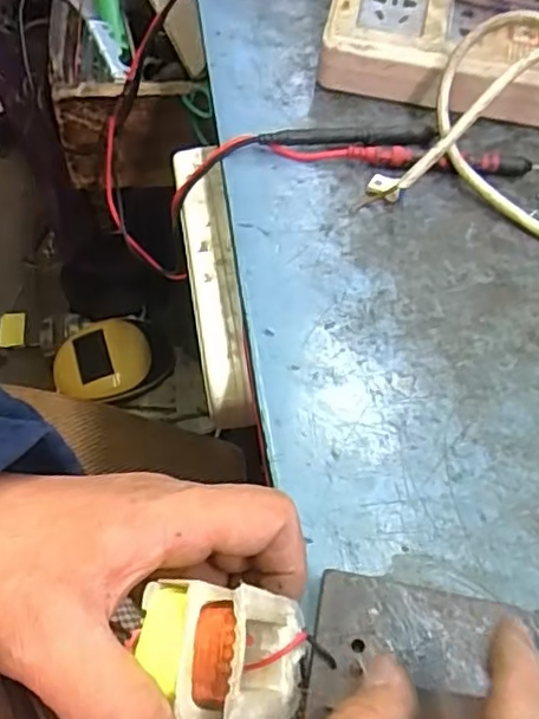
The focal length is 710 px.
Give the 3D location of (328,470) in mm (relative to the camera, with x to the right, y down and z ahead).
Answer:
(25, 49, 309)

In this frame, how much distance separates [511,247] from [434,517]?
0.159 metres

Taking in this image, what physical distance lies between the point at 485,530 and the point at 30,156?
142.0 centimetres

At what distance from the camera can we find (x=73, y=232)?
1403 mm

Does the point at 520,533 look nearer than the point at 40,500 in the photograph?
No

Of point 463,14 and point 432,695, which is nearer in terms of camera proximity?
point 432,695

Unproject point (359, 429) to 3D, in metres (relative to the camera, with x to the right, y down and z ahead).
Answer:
(0.041, 0.032, 0.320)

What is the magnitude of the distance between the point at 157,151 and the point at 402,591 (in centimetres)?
44.5

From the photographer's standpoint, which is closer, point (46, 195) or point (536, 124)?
point (536, 124)

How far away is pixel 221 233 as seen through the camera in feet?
1.351

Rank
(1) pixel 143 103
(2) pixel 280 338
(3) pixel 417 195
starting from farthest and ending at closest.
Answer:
1. (1) pixel 143 103
2. (3) pixel 417 195
3. (2) pixel 280 338

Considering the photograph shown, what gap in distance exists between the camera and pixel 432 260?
0.374 meters

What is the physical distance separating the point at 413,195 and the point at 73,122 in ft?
1.002

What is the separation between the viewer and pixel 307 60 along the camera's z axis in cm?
44.9

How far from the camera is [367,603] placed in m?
0.267

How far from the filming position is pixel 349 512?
0.299 m

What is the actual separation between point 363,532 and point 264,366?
9.1 cm

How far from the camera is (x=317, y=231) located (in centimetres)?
38.2

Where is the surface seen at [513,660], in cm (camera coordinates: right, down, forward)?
(7.0, 8.6, 20.0)

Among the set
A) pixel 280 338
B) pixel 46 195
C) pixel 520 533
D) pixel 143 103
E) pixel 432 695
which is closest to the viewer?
pixel 432 695

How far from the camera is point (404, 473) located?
12.25 inches

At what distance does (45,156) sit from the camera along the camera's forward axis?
1.464 m

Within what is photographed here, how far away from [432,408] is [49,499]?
17.8cm
